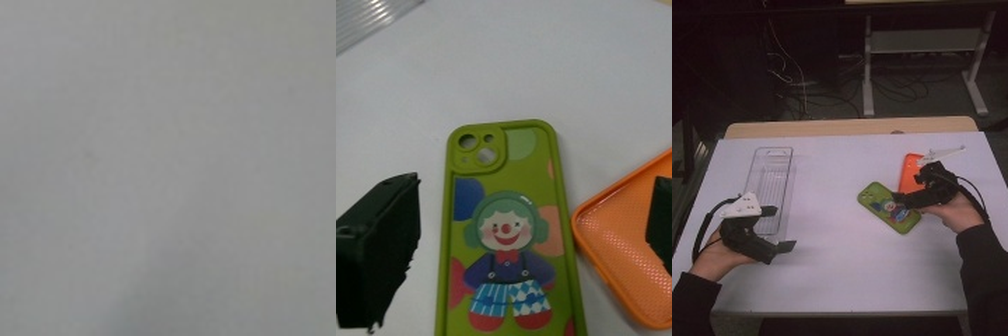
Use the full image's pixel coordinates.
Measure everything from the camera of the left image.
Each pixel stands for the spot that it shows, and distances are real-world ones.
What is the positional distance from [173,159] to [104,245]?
3.6 centimetres

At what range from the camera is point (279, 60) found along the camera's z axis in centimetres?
25.2

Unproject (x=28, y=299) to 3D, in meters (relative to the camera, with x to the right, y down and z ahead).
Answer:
(-0.035, 0.033, 0.185)

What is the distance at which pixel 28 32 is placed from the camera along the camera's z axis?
0.24 m

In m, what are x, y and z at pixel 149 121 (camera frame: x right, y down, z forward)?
(-0.006, -0.014, 0.226)

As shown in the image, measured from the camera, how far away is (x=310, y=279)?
206mm

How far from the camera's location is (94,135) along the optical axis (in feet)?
0.72

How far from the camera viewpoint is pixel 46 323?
182 millimetres

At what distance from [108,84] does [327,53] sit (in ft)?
0.25

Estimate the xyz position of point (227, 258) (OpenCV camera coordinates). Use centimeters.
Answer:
(1.5, 2.4, 20.4)

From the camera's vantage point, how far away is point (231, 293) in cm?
19.9

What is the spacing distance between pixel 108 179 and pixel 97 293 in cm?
3.5

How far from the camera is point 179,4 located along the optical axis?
0.26 meters

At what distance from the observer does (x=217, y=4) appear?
0.26 metres

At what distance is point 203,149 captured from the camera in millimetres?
224
